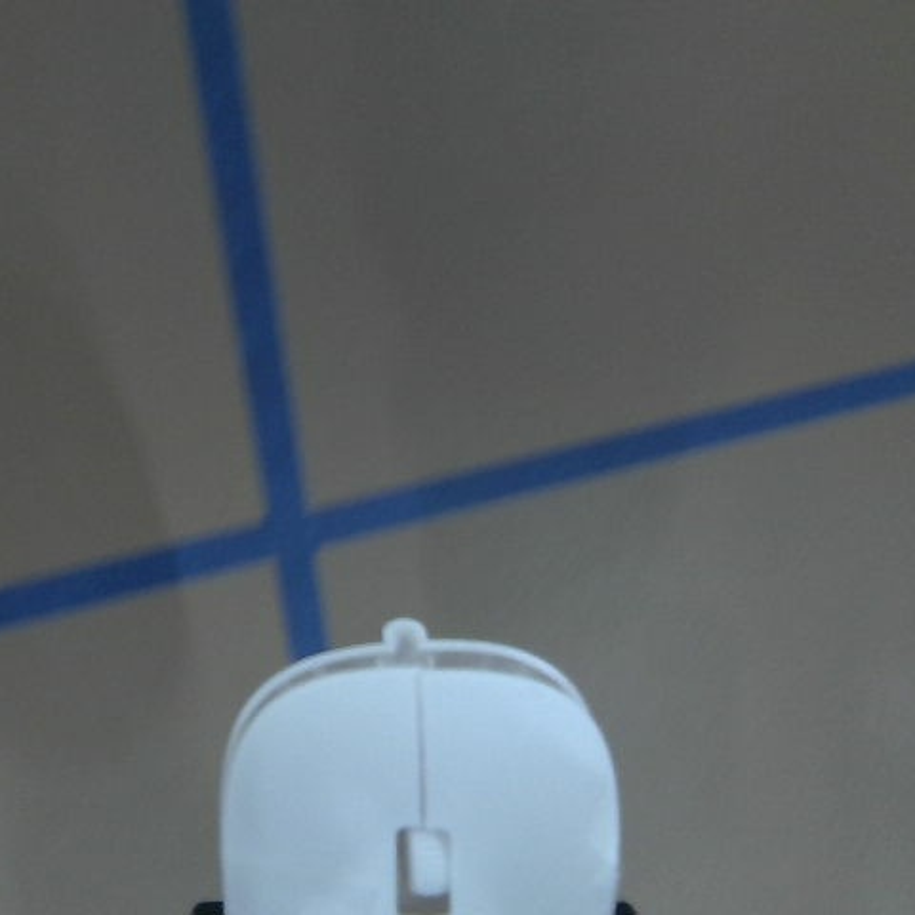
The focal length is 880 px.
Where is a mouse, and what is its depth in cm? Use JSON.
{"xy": [420, 786], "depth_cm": 12.2}
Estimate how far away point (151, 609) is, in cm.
20.7
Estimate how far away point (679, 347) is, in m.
0.223
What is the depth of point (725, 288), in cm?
22.1
